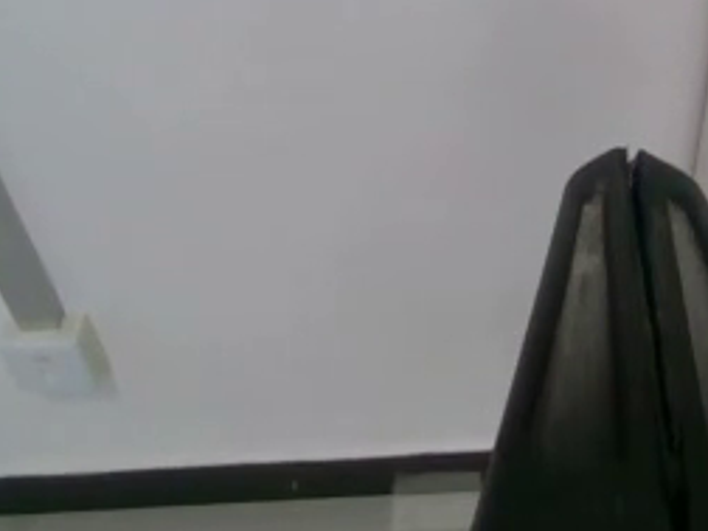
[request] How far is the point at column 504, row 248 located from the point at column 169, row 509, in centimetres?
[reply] Estimated: 60.6 centimetres.
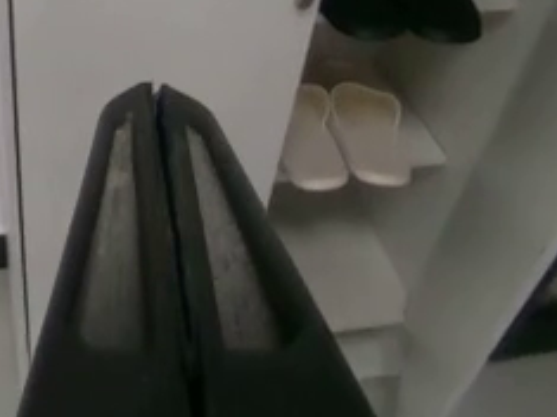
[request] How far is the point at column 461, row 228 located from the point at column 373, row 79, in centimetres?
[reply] Estimated: 24.4 centimetres.
